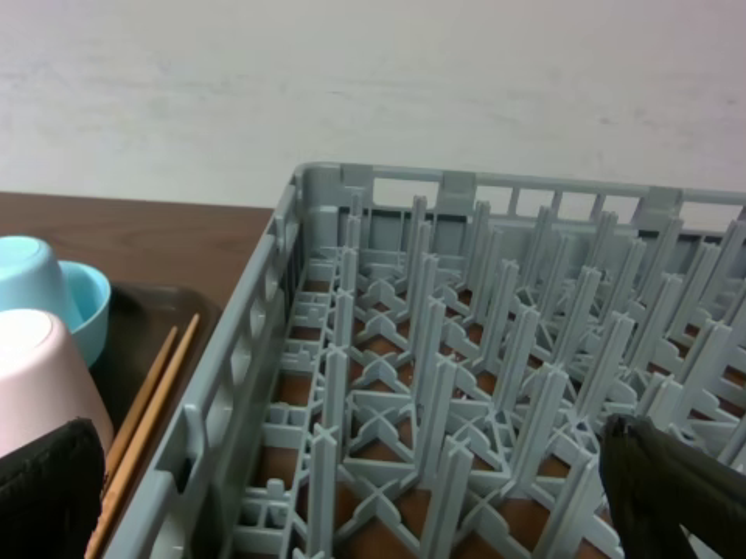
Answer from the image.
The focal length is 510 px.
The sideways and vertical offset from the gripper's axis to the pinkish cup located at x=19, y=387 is 15.2 cm to the left and 7.3 cm down.
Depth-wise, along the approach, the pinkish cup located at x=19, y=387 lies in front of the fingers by 11.9 cm.
